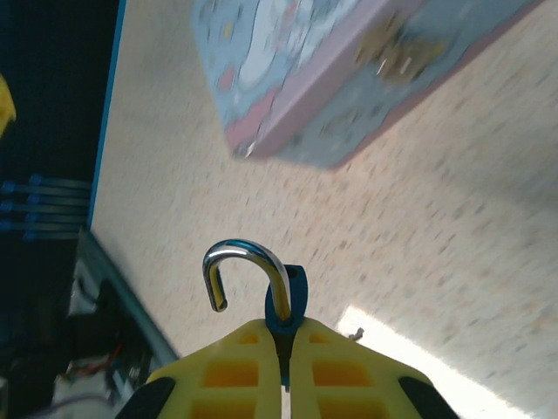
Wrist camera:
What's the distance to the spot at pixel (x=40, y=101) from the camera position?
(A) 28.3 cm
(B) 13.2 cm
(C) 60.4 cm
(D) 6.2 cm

C

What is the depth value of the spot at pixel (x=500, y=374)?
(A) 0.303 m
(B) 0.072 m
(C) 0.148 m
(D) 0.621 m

C

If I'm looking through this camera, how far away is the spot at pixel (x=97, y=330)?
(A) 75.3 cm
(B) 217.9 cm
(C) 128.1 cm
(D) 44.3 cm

D

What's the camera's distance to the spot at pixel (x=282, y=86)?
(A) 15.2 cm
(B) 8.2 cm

A

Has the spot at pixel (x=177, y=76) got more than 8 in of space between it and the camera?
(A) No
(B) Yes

B

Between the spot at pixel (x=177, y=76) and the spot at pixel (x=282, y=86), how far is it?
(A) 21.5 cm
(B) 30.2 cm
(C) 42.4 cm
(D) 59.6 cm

B

